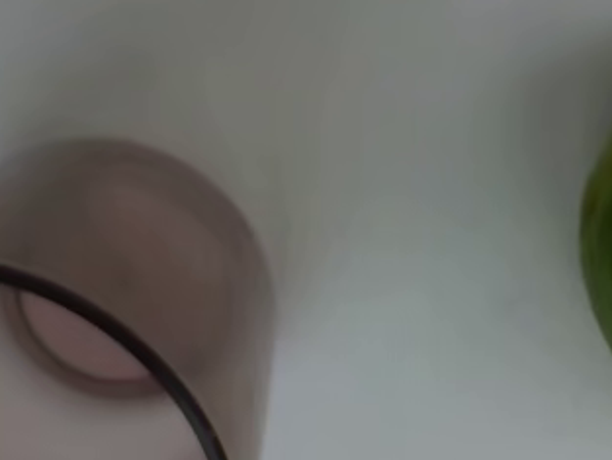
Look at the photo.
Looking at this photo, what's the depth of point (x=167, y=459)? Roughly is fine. 228 mm
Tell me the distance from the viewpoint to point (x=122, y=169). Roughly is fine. 220 mm
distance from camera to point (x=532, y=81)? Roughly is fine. 211 mm
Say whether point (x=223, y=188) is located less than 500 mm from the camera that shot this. yep
